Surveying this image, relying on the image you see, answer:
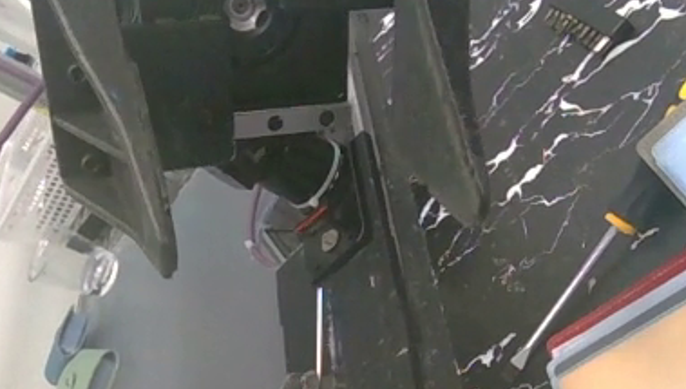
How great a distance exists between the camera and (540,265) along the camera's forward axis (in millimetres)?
444

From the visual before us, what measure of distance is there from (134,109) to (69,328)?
2.785 ft

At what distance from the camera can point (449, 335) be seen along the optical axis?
47.4 centimetres

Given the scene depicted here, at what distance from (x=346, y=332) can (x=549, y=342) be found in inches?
7.85

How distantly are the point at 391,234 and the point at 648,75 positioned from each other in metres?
0.209

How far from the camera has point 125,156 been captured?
8.71 inches

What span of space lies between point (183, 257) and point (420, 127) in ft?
2.140

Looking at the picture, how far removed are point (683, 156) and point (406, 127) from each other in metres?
0.156

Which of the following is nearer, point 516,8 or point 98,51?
point 98,51

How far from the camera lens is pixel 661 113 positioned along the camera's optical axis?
1.395 ft

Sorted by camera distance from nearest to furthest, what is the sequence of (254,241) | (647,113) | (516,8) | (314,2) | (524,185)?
1. (314,2)
2. (647,113)
3. (524,185)
4. (516,8)
5. (254,241)

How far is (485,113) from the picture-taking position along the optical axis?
55.2 cm

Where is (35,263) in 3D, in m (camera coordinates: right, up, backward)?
(-0.408, -0.092, -1.027)

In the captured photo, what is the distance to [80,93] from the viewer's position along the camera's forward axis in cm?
25.0

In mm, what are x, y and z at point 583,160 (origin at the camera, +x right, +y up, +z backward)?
(137, 19, -456)

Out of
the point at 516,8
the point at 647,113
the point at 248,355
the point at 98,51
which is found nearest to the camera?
the point at 98,51

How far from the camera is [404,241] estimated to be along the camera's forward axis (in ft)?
1.836

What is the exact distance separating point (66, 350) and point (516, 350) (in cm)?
71.8

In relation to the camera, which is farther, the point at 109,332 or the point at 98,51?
the point at 109,332

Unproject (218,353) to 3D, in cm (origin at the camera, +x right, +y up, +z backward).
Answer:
(-11.5, -14.7, -70.9)

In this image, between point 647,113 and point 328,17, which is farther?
point 647,113

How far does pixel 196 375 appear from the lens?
725 millimetres

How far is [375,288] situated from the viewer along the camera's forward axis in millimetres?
562
